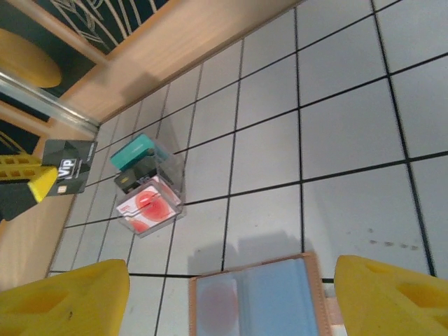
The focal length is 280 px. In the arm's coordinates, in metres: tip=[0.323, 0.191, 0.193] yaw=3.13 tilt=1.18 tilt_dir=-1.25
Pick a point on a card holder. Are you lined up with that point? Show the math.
Card holder: pixel (255, 297)
Where the gripper would land if lowered vertically: (378, 318)
Offset right in the image ≈ -0.103 m
Offset up in the image ≈ 0.026 m
Image right, in the arm's axes = (cos(yaw), sin(yaw)) = (cos(3.13), sin(3.13)) = (-1.000, 0.012)
Image up, in the arm's axes = (-sin(yaw), cos(yaw)) = (-0.012, -1.000)
Move = offset right × image right + offset up × image up = -0.103 × (-1.000, 0.012) + 0.026 × (-0.012, -1.000) = (0.103, -0.027) m
Goal = tip + move = (0.323, 0.191) + (0.103, -0.027) = (0.426, 0.164) m
Length of the move = √(0.103² + (-0.027)²) = 0.106 m
Lined up (within 0.02 m)? 0.106 ≥ 0.02, so no
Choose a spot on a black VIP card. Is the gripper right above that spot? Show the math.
Black VIP card: pixel (68, 166)
Where the gripper would land if lowered vertically: (378, 318)
Offset right in the image ≈ -0.241 m
Offset up in the image ≈ 0.159 m
Image right, in the arm's axes = (cos(yaw), sin(yaw)) = (cos(3.13), sin(3.13)) = (-1.000, 0.012)
Image up, in the arm's axes = (-sin(yaw), cos(yaw)) = (-0.012, -1.000)
Move = offset right × image right + offset up × image up = -0.241 × (-1.000, 0.012) + 0.159 × (-0.012, -1.000) = (0.239, -0.162) m
Goal = tip + move = (0.323, 0.191) + (0.239, -0.162) = (0.562, 0.029) m
Length of the move = √(0.239² + (-0.162)²) = 0.289 m
Lined up (within 0.02 m)? 0.289 ≥ 0.02, so no
